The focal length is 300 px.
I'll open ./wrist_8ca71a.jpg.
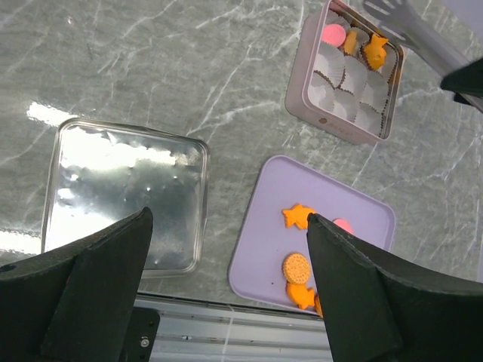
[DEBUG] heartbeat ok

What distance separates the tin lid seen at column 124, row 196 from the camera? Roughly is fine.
Approximately 37cm.
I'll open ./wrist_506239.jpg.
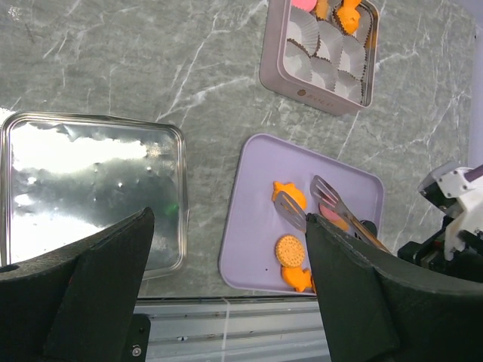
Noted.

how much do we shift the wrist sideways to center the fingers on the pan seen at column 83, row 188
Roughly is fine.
17cm left to line up with the pan seen at column 83, row 188.
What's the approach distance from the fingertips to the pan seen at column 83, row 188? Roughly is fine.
About 12cm, forward only.
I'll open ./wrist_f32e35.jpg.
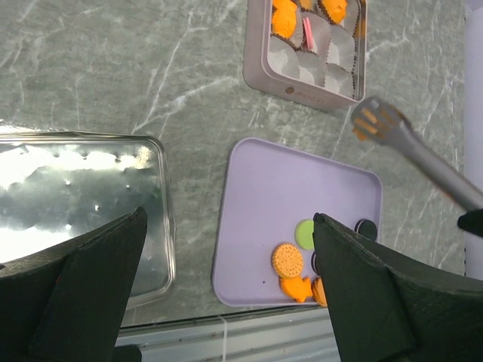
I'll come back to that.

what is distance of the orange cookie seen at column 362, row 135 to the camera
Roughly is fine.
Looks like 37cm.
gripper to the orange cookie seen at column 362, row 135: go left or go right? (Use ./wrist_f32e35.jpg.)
Pretty sure it's right.
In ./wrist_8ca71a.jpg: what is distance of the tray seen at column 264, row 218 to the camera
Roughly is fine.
45cm from the camera.
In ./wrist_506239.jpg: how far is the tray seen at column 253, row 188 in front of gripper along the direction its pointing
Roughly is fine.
Looks like 18cm.
